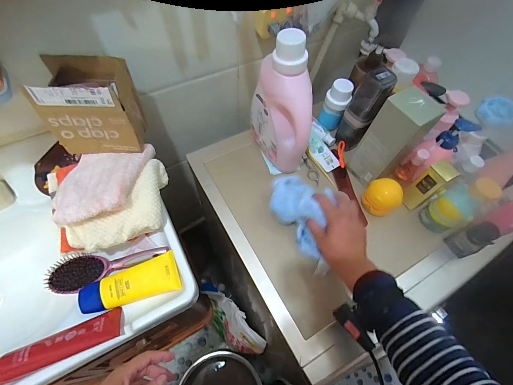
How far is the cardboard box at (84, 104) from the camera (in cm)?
53.9
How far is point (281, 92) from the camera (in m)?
0.492
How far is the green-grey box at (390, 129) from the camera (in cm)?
55.0
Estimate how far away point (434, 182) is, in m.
0.530
